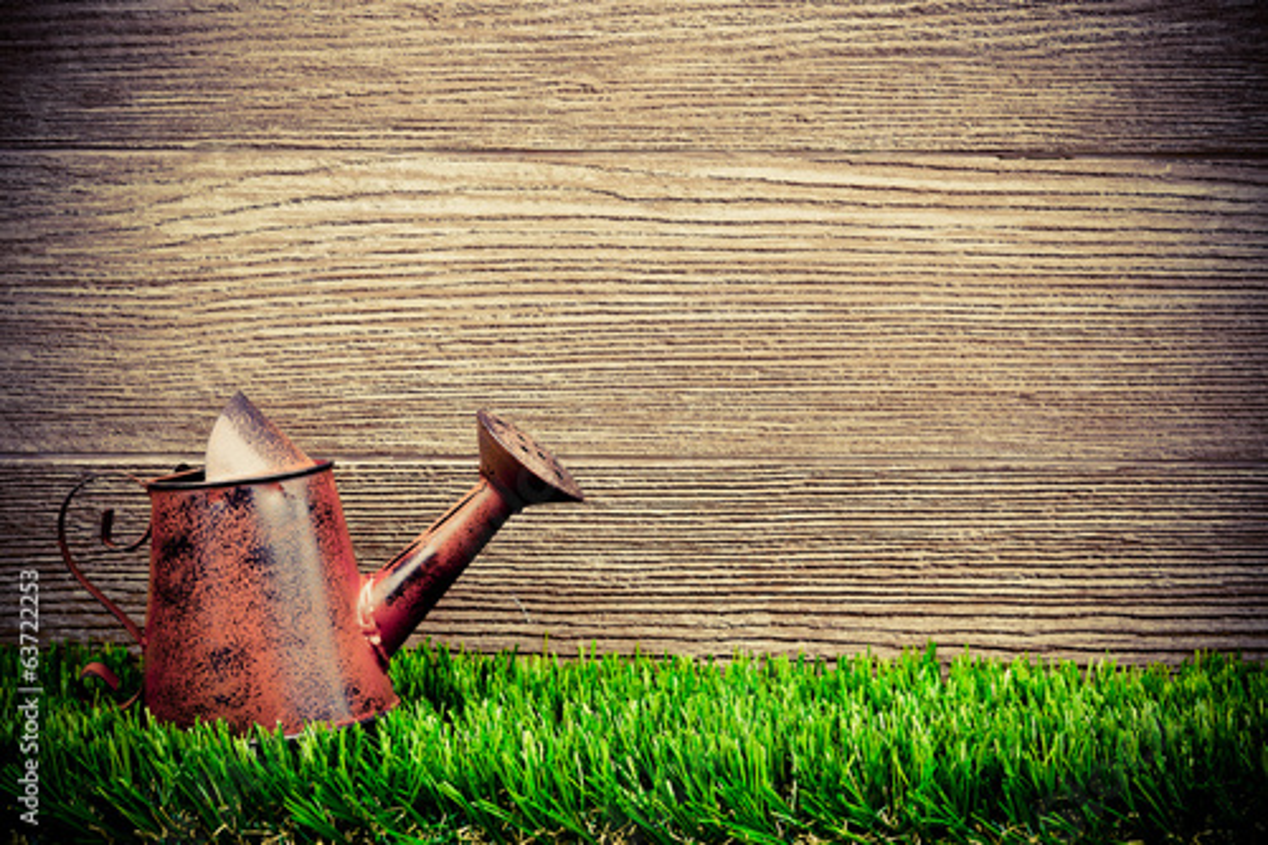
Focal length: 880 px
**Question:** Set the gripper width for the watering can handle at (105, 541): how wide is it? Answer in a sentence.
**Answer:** My estimate is 0.030 m.

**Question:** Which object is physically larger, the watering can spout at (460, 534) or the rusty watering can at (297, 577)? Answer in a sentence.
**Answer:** It's the rusty watering can.

